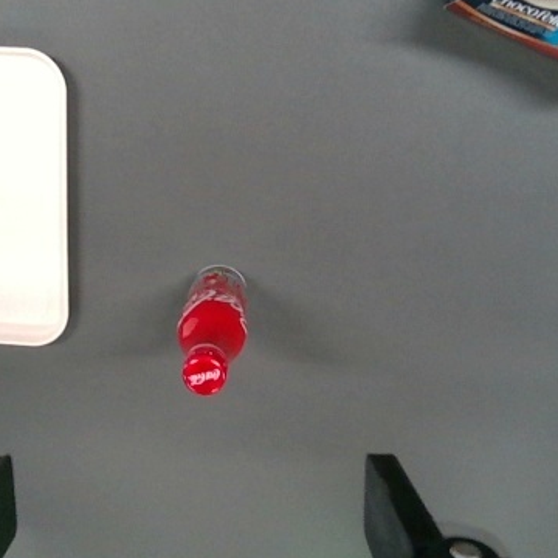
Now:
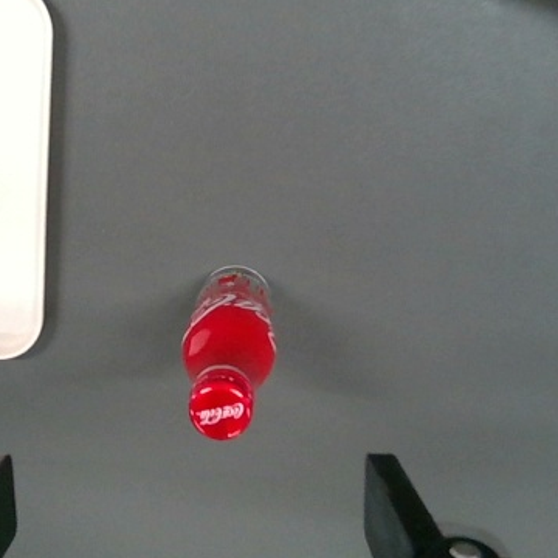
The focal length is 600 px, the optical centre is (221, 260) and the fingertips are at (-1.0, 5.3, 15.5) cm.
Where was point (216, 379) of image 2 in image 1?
[200, 354]
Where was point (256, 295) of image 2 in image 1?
[233, 289]
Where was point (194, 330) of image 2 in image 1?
[186, 319]
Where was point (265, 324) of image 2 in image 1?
[238, 312]
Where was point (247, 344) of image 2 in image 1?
[224, 328]
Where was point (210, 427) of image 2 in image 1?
[197, 386]
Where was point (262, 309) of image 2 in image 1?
[236, 300]
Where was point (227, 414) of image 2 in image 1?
[208, 377]
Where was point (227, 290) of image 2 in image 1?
[209, 287]
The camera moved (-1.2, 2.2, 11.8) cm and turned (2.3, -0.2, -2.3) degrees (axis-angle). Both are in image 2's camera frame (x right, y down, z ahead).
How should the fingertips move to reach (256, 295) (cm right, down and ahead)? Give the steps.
In image 1: (233, 289)
Lens distortion: small
Without the rotation = (233, 289) rotated by (-2.3, 0.2, 2.3) degrees = (233, 314)
Shift in x = 233 - 256 = -23 px
Pixels from centre = 233 - 221 = 12 px
Depth = (focal length × move right - pixels from centre × move ahead) / shift = (600 × (-1.2) - 12 × 11.8) / (-23) = (-720 - 141.6) / (-23) = -861.6 / (-23) = 37.5 cm
Right of the camera = (x - centre x) × depth / focal length = (256 - 221) × 37.5 / 600 = 2.2 cm
Down from the camera = (y - centre y) × depth / focal length = (295 - 260) × 37.5 / 600 = 2.2 cm
Offset = (right, down, depth) - fingertips = (2.2, 2.2, 37.5) - (-1.0, 5.3, 15.5) = (3.2, -3.1, 22.0) cm
Between the fingers? no
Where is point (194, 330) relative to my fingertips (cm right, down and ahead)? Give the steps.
In image 1: (186, 319)
Lens distortion: small, but the shift is too small to rely on once the turn is undone
Depth by eye ≈ 32.1 cm
Right of the camera = (x - centre x) × depth / focal length = (194 - 221) × 32.1 / 600 = -1.4 cm
Down from the camera = (y - centre y) × depth / focal length = (330 - 260) × 32.1 / 600 = 3.7 cm
Offset = (right, down, depth) - fingertips = (-1.4, 3.7, 32.1) - (-1.0, 5.3, 15.5) = (-0.4, -1.6, 16.6) cm
Between the fingers? no
